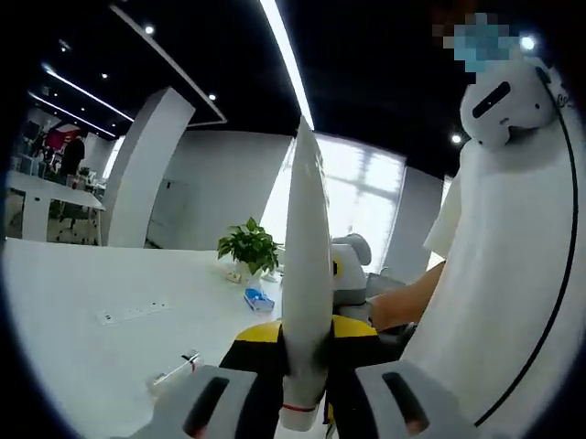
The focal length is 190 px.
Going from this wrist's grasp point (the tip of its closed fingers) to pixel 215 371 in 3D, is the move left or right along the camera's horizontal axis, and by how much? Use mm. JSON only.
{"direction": "left", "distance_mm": 28}

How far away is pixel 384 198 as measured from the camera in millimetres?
2422

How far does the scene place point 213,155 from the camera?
111.20 inches

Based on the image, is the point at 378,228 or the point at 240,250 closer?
the point at 240,250

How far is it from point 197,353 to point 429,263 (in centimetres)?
269.9

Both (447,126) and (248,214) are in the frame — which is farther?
(248,214)

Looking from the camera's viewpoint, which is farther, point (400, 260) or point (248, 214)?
point (248, 214)

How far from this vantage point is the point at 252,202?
103.37 inches

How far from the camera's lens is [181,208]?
2750mm

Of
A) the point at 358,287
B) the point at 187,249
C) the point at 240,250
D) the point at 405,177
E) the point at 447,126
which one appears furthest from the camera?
the point at 187,249

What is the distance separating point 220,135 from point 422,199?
11.166 feet

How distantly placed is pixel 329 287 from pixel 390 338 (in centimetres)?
169.3

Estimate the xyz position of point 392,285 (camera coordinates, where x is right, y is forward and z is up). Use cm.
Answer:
(92.4, 177.2, -54.6)

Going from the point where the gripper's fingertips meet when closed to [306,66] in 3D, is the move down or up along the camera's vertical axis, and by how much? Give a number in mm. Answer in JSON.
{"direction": "up", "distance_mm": 1865}

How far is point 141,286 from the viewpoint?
0.516 meters

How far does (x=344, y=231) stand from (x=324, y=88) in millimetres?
1843

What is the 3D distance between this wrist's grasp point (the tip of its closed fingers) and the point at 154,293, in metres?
0.695

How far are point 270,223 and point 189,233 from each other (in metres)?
1.371

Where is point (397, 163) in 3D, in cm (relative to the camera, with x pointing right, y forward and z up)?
(139.8, 244.2, 100.7)

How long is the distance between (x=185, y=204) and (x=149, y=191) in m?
0.752

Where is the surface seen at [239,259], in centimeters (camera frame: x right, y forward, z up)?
(-36.1, 107.5, -15.6)

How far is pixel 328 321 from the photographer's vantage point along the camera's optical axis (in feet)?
0.295

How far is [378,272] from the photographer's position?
7.580 feet

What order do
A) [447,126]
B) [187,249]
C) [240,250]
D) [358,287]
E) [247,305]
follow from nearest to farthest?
[358,287] → [247,305] → [240,250] → [447,126] → [187,249]

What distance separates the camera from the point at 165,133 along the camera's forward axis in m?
1.923

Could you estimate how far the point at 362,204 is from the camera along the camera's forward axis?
245.7 centimetres

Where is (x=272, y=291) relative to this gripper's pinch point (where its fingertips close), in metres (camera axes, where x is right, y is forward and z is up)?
(-0.174, 0.993, -0.303)
